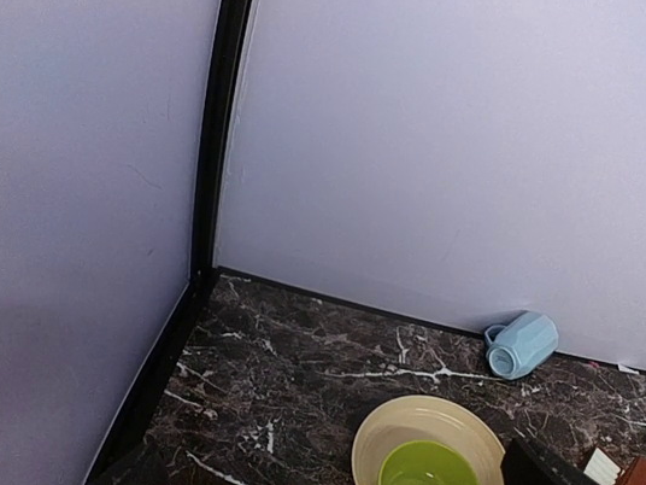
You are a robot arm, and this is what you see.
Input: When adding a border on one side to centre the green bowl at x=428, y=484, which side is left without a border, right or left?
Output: Left
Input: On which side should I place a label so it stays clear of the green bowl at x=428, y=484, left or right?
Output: Left
